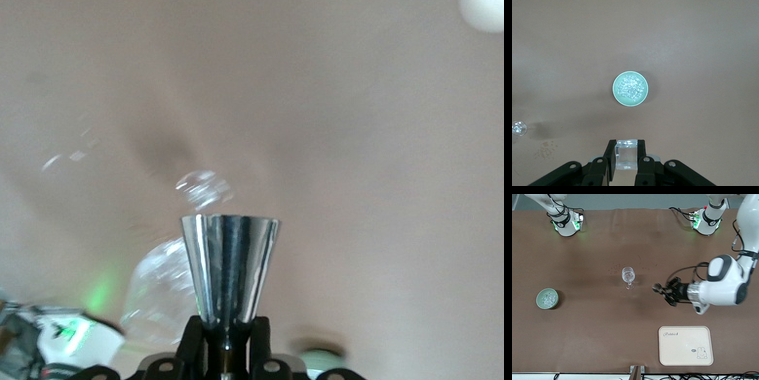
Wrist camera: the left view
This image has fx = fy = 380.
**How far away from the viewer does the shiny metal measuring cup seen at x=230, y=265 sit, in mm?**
Looks like 132 mm.

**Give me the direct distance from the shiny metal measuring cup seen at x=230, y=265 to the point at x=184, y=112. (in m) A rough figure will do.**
0.31 m or so.

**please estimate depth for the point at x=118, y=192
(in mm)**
Estimated at 536 mm.

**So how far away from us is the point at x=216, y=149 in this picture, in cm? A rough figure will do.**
Estimated at 45 cm.

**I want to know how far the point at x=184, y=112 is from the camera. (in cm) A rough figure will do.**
I'd estimate 42 cm.

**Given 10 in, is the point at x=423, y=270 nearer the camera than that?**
nope

